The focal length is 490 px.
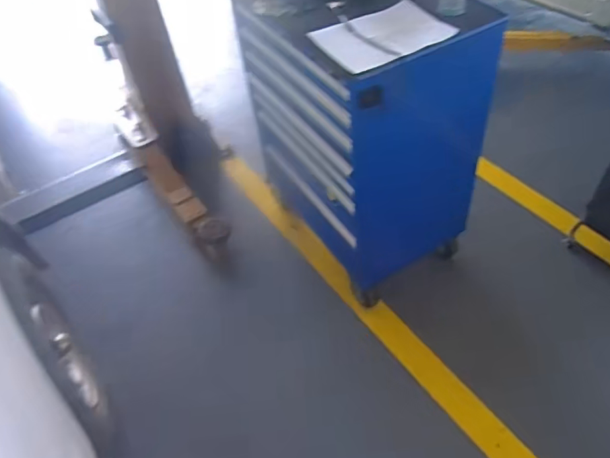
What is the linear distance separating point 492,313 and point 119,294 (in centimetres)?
149.8

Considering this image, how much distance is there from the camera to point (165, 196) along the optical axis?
2055mm

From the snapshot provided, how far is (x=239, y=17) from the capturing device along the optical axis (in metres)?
1.403

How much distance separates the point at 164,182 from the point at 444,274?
118.1 centimetres

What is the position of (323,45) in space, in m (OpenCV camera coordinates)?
(0.043, -0.422, 1.097)

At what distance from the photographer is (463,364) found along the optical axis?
212.5 centimetres

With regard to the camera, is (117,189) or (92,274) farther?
(117,189)

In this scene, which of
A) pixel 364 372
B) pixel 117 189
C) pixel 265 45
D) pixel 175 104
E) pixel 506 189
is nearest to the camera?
pixel 265 45

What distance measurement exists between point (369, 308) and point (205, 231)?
643mm

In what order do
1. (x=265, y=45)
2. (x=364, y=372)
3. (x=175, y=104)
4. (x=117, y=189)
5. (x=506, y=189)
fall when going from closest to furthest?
(x=265, y=45), (x=364, y=372), (x=506, y=189), (x=175, y=104), (x=117, y=189)

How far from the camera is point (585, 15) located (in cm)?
224.3

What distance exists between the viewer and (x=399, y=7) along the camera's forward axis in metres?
1.204

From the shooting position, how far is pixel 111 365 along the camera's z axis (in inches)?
69.68

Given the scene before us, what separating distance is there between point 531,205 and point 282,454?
128.3 cm

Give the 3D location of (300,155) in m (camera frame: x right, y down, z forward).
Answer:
(-0.015, -0.230, 1.518)

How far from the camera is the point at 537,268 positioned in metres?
1.904

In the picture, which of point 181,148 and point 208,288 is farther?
point 181,148

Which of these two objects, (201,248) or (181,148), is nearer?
(201,248)

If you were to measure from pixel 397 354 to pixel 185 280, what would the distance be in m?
0.836

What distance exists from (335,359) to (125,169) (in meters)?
1.355

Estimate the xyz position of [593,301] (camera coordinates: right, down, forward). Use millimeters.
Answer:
(1073, 271, 1776)

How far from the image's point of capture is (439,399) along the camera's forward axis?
61.02 inches

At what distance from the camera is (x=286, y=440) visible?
1754mm
